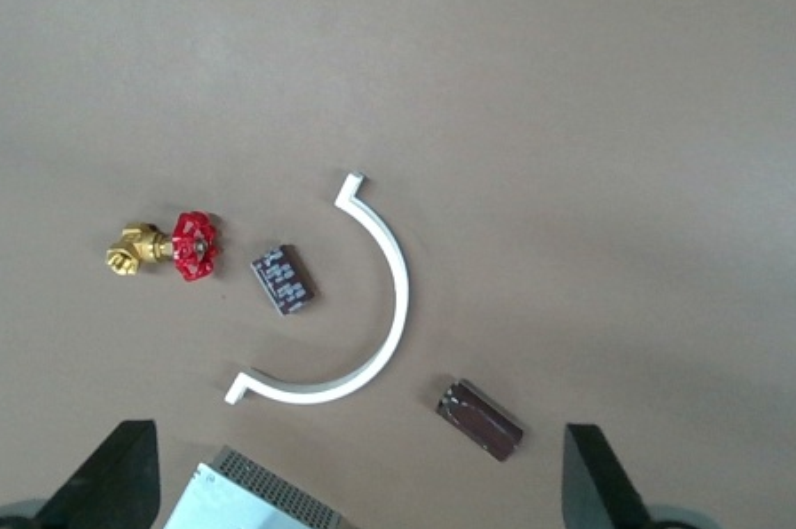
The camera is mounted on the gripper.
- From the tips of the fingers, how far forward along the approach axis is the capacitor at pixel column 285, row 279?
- Roughly 33.9 cm.
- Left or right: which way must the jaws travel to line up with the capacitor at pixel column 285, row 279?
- Left, no doubt.
